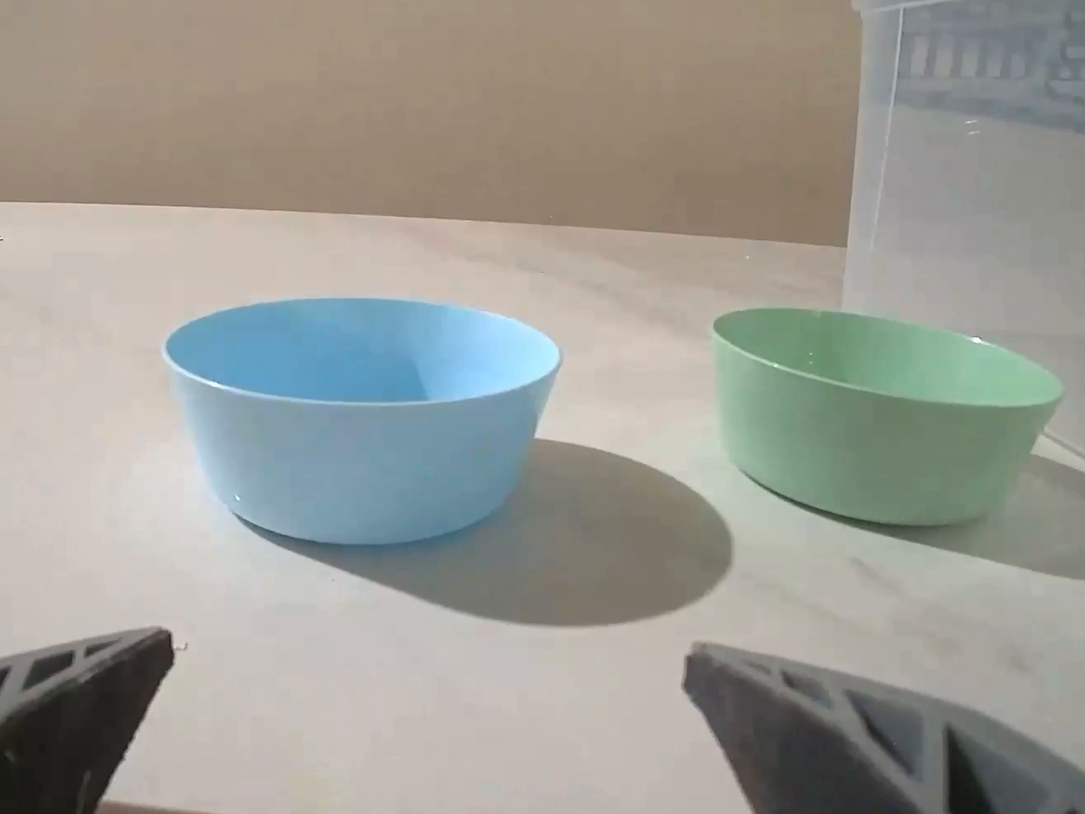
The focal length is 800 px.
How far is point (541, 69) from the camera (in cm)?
110.0
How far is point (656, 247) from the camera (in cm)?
79.7
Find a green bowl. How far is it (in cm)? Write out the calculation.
Position in the image: (887, 421)
Edges: (718, 392), (1031, 446)
Apparent size = √((1031 − 718)² + (446 − 392)²) = 318 px
Actual size ≈ 9.6 cm
Distance = focal length × actual size / apparent size = 800 × 9.6 / 318 = 24.2 cm
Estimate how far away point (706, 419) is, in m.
0.331
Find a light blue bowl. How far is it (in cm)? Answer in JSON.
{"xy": [351, 421], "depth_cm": 19.1}
